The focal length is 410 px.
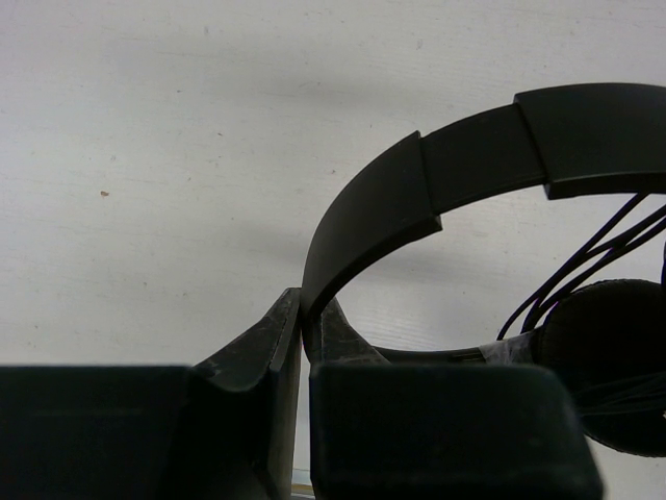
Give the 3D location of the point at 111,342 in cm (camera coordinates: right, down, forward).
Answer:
(-17.7, 7.3, 33.7)

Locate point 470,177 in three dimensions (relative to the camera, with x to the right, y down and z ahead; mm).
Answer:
(28, -15, 79)

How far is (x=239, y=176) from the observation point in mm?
326

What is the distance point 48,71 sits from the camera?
327 mm

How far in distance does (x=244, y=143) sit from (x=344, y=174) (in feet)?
0.276

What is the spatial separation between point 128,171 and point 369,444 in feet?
1.149

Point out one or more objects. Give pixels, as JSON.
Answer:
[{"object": "black arched-band headphones", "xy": [489, 146]}]

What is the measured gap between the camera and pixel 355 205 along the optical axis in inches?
3.86

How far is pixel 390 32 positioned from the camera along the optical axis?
31.6 centimetres

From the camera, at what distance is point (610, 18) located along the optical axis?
1.015 ft

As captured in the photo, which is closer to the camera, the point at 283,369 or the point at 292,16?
the point at 283,369

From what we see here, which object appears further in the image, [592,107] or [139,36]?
[139,36]

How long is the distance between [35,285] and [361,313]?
271mm

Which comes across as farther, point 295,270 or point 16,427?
point 295,270

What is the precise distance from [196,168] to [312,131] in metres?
0.098

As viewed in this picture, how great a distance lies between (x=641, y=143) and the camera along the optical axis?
71 millimetres

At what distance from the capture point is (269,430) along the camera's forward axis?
0.216 ft

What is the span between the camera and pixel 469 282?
0.324m
